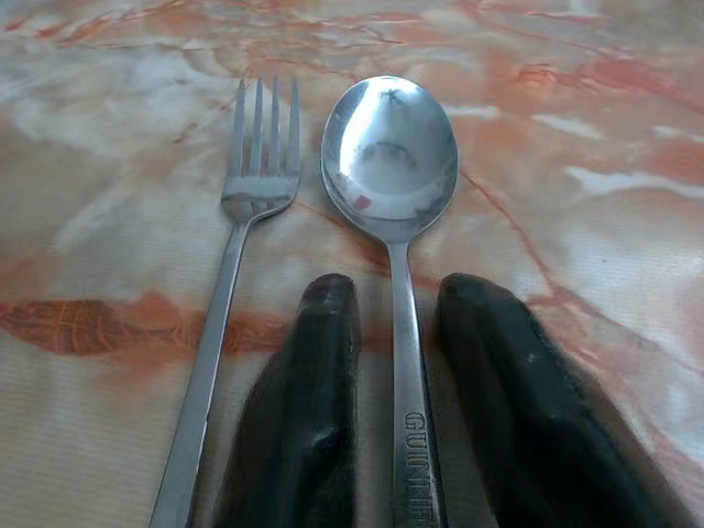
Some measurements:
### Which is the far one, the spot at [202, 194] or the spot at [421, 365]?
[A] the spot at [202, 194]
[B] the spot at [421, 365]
A

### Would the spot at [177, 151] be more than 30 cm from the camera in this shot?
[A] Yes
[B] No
B

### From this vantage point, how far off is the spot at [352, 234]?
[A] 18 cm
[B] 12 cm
B

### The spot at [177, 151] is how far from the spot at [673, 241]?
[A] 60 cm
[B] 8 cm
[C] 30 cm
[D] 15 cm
D

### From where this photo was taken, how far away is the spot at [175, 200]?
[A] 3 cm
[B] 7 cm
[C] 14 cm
C

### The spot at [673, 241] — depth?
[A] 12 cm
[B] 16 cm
A

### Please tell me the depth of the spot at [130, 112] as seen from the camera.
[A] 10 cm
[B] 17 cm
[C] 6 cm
B

